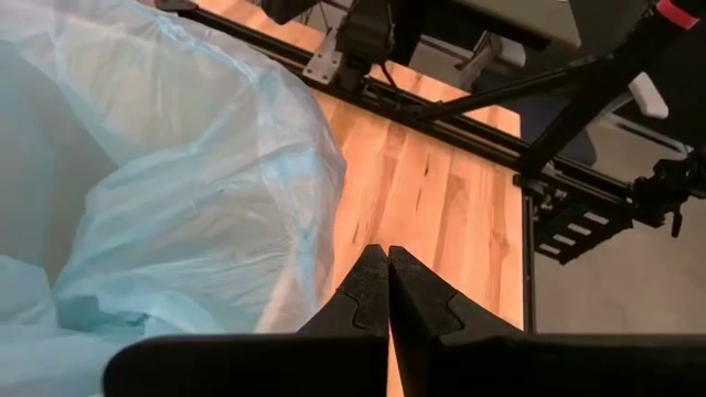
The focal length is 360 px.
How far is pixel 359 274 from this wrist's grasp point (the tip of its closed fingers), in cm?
2.7

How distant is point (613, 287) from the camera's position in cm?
167.2

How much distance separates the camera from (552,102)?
794mm

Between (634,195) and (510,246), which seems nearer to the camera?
(510,246)

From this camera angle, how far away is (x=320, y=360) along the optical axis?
3.5 centimetres

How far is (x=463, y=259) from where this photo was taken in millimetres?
527

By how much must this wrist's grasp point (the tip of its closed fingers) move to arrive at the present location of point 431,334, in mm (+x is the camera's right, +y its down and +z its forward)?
(3, 4, -49)

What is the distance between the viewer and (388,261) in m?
0.09

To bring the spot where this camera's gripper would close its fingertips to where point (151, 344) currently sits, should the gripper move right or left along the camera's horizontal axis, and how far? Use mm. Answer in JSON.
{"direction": "left", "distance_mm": 30}

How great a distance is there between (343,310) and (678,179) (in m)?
0.77

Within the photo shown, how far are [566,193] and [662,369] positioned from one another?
75.8cm

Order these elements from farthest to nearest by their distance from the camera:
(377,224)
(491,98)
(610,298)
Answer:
(610,298)
(491,98)
(377,224)

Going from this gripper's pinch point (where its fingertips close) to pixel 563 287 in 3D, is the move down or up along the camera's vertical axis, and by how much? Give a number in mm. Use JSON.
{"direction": "down", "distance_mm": 365}

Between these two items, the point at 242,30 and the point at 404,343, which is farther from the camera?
the point at 242,30

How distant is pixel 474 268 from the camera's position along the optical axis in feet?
1.71

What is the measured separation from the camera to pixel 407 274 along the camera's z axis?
8.4 centimetres

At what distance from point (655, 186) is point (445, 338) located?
782 millimetres

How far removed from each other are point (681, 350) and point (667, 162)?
0.79 m

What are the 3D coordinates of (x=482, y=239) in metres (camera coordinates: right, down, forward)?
(0.198, 0.059, 0.557)

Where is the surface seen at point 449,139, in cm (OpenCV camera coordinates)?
(17.5, -11.8, 66.9)

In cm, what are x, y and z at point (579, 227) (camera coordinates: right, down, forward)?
(45.7, 5.2, 72.4)

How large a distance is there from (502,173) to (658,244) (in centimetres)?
189.3

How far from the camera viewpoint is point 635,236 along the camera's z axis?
1918 mm

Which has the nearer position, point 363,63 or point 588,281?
point 363,63

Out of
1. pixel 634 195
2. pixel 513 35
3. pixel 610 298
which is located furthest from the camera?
pixel 610 298

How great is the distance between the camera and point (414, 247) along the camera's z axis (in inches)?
20.33

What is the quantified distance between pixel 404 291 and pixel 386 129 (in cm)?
59.1
